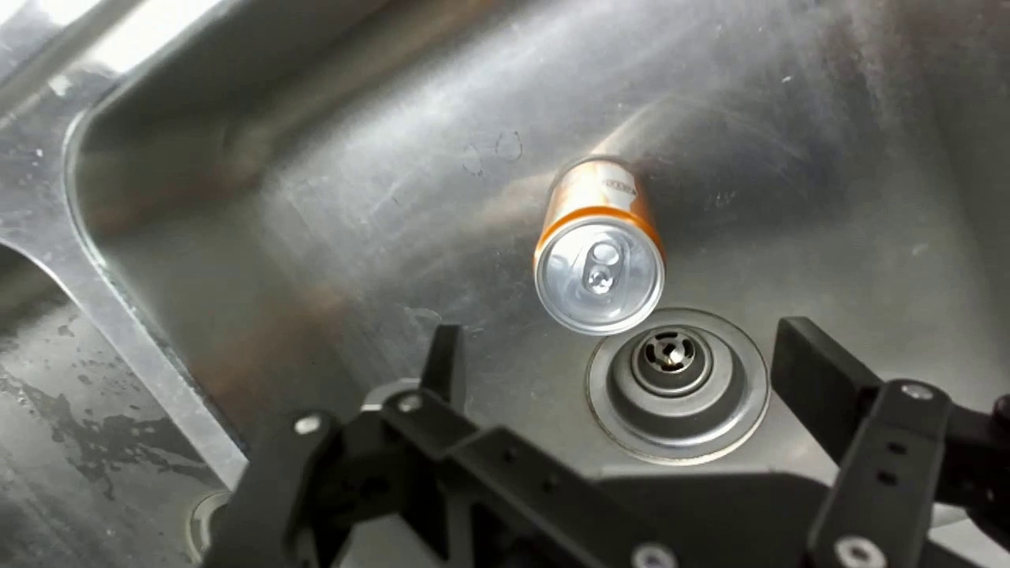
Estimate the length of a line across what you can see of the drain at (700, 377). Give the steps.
Physical span ≈ 10.4 cm
Edges: (604, 428), (757, 348)
Apparent span = √((757 − 604)² + (428 − 348)²) = 173 px
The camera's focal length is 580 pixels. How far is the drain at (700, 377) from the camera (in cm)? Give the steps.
Distance from the camera = focal length × physical span / apparent span = 580 × 10.4 / 173 = 34.9 cm
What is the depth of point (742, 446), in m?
0.354
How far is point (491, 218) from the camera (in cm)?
33.5
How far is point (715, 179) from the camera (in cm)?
31.1
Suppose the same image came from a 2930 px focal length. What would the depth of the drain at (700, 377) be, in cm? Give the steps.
Distance from the camera = focal length × physical span / apparent span = 2930 × 10.4 / 173 = 176.1 cm
